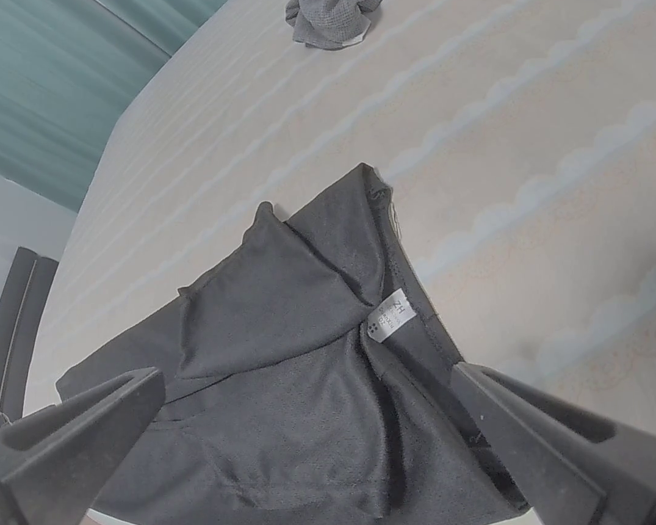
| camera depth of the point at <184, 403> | 9.7 inches |
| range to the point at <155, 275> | 14.7 inches |
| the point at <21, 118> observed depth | 52.6 inches |
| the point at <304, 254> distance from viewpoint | 8.6 inches |
